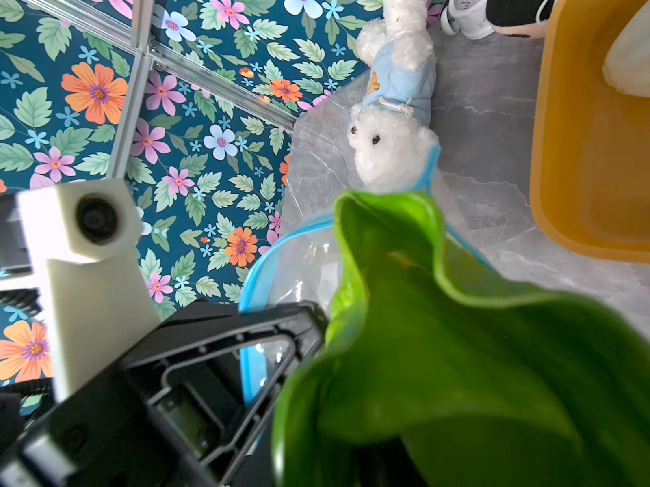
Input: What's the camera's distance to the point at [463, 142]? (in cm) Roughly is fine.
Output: 37
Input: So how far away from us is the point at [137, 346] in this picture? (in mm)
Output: 112
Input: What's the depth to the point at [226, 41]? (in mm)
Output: 577
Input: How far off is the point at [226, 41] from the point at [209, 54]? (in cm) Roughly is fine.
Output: 7
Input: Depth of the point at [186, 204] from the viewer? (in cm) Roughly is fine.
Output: 70
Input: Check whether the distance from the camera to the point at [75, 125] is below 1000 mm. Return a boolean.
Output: true
